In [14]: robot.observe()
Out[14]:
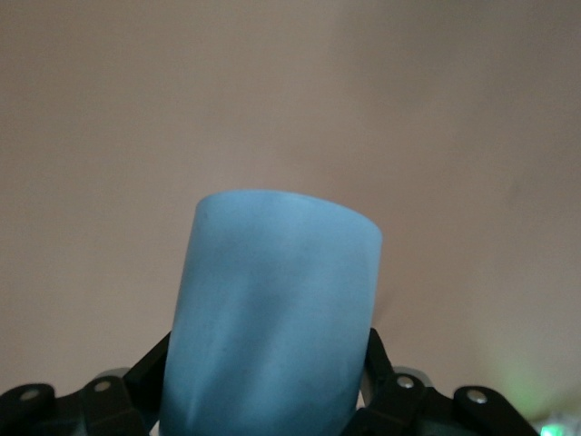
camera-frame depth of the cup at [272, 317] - 103 mm
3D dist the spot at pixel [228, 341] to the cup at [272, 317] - 15 mm
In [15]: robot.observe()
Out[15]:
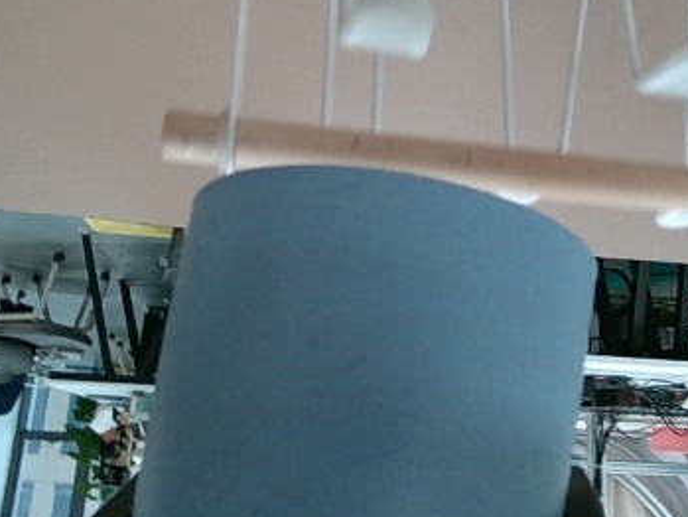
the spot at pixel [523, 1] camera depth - 426 mm
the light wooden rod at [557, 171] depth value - 216 mm
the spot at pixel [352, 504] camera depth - 97 mm
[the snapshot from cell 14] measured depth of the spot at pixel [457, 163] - 416 mm
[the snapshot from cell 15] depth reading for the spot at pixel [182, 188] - 778 mm
